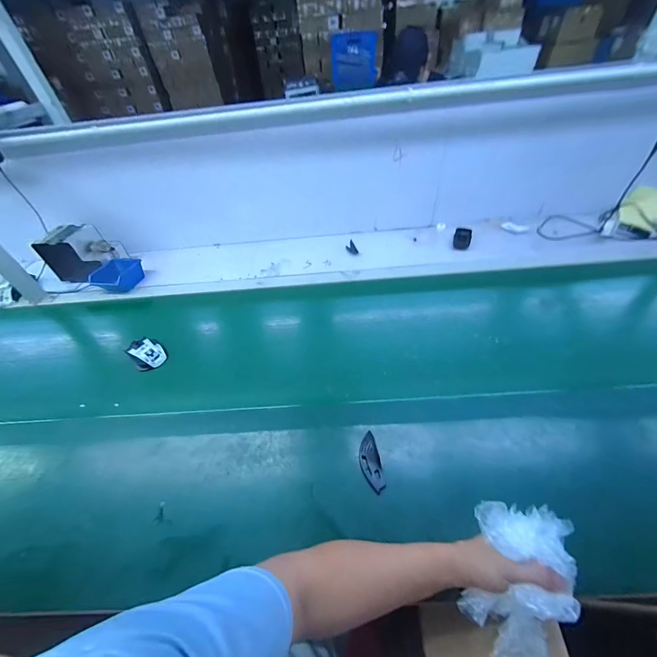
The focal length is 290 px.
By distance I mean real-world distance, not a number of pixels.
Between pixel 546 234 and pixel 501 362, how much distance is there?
0.611 meters

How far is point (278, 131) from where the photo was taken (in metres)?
0.908

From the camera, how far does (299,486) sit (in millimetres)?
502

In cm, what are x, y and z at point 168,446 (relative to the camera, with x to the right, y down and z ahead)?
(-30.8, 22.7, 56.1)

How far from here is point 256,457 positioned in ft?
1.769

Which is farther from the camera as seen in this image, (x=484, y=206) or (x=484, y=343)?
(x=484, y=206)

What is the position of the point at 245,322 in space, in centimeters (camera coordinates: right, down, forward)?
(-36.8, -2.5, 129.0)

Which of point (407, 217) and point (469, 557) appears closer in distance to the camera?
point (469, 557)

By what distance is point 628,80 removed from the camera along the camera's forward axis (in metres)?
0.774

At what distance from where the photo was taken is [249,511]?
0.486 m

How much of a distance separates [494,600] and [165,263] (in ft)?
3.805

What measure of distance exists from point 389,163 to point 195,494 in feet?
3.252

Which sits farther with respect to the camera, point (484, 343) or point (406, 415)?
point (484, 343)

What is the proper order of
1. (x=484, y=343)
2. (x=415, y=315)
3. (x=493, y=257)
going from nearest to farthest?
(x=484, y=343)
(x=415, y=315)
(x=493, y=257)

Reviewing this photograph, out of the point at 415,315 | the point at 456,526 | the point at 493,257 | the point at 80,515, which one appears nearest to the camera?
the point at 456,526

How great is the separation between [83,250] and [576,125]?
60.59 inches

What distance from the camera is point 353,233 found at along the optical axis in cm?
104.4

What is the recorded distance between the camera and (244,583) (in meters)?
0.298

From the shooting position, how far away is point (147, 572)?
0.442m

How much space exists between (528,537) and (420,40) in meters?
1.729

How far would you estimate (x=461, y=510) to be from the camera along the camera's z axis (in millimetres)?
468

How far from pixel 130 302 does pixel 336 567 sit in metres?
1.031

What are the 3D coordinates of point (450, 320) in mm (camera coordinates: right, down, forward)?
(302, -20, 718)
